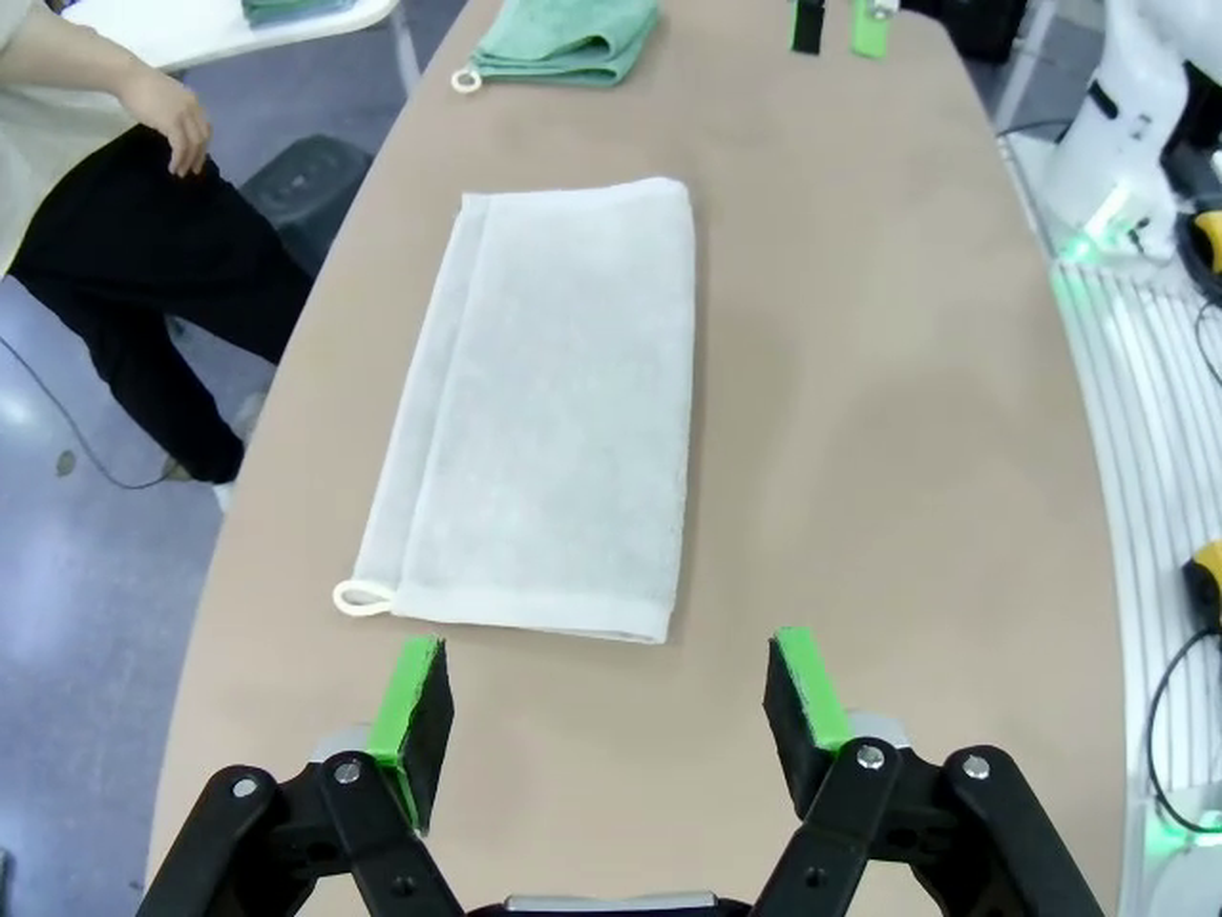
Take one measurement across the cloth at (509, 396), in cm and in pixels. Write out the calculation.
Physical size ≈ 18.8 cm
Edges: (405, 387), (690, 414)
Apparent size = sqrt((690 - 405)^2 + (414 - 387)^2) = 286 px
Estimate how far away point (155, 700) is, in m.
1.173
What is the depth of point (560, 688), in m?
0.359
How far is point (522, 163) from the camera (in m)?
0.547
